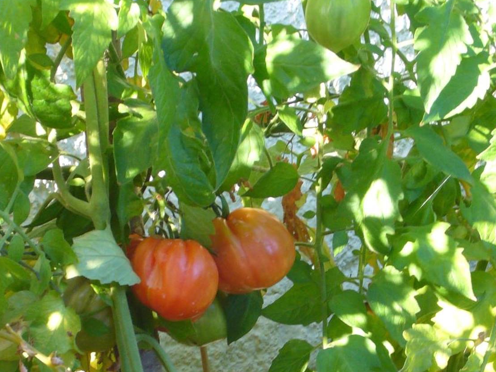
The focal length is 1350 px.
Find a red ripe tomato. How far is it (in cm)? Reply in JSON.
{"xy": [173, 277], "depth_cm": 120.9}
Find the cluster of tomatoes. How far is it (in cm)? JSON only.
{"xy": [214, 268], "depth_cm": 125.8}
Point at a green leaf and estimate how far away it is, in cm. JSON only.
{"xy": [210, 67], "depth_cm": 105.2}
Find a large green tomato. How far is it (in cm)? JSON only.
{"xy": [337, 9], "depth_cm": 108.8}
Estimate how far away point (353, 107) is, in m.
1.236
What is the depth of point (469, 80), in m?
1.081
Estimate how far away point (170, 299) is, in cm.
120.8
